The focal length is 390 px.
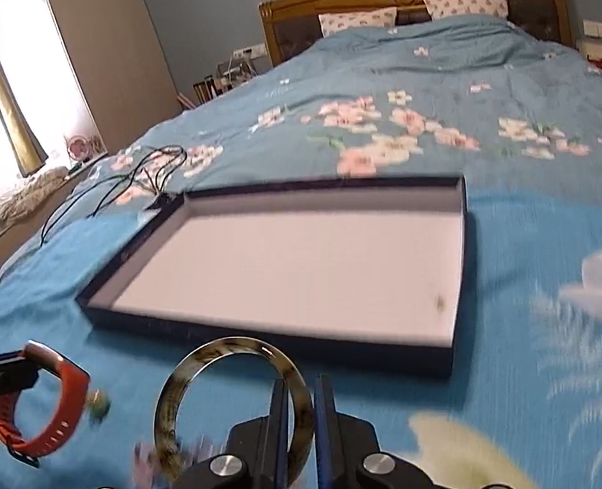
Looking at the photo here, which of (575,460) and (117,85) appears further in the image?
(117,85)

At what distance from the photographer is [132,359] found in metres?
0.26

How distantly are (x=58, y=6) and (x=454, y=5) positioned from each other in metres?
2.33

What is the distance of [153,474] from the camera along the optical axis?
0.18 m

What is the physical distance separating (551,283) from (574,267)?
2.8 cm

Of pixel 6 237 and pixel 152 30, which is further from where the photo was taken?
pixel 152 30

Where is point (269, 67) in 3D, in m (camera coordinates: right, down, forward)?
(-0.209, -1.201, 2.451)

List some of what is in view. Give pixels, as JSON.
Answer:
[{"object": "mottled green-brown bangle", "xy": [175, 402]}]

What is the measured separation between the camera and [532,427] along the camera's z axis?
0.15m

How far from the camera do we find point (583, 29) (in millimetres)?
1487

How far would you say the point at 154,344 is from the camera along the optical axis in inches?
10.67

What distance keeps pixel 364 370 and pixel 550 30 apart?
2.20 m

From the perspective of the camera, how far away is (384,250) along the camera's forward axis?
29.6 centimetres

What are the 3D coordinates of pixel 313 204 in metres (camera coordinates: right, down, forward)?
(0.012, -0.039, 0.372)

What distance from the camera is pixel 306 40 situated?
2141 millimetres

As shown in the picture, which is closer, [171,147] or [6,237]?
[171,147]

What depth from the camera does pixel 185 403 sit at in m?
0.22

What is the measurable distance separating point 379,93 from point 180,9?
7.502 ft
